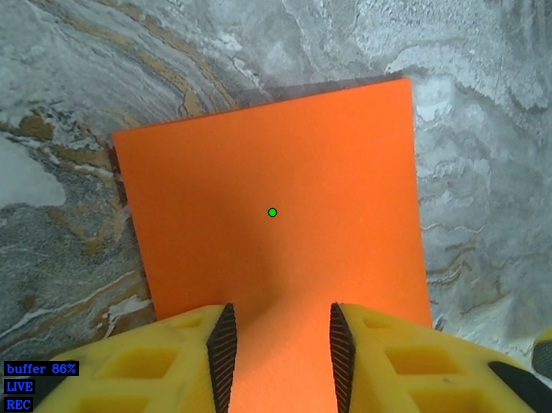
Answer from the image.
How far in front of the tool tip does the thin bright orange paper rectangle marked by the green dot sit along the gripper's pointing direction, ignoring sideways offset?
1.8 centimetres
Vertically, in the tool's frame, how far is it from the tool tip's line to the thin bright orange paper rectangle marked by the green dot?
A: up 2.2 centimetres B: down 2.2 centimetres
A: up 2.2 centimetres
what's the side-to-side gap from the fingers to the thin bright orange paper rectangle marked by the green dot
left 0.3 centimetres
